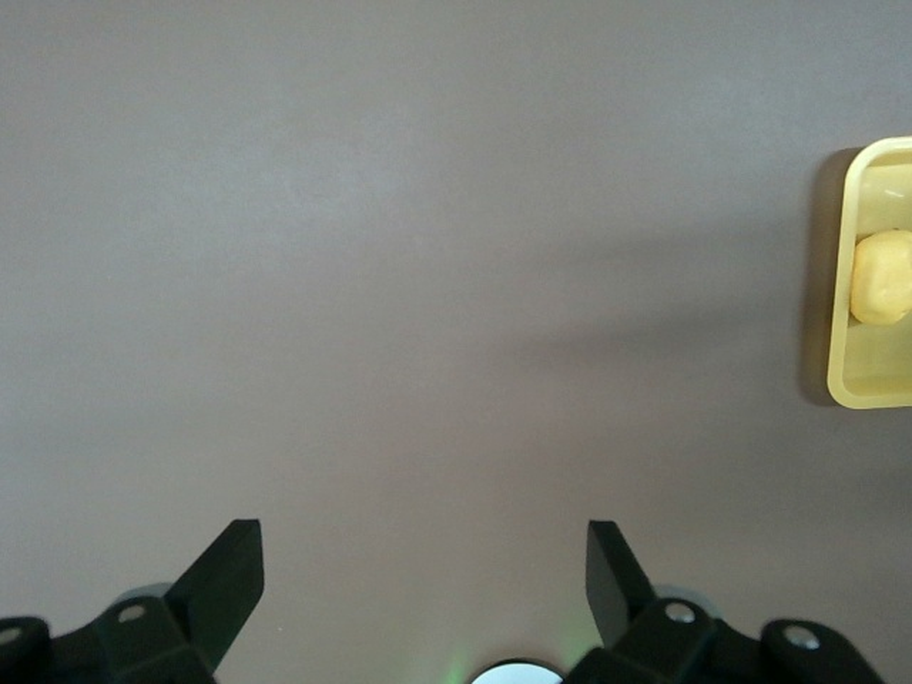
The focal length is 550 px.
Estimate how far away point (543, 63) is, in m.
0.512
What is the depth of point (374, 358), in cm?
58.3
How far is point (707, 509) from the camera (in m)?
0.607
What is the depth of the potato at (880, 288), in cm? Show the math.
Physical size: about 8.7 cm
Opposite edges: (880, 232), (880, 325)
Apparent size = 325 - 232 = 93 px
Distance = focal length * physical size / apparent size = 550 * 8.7 / 93 = 51.5 cm
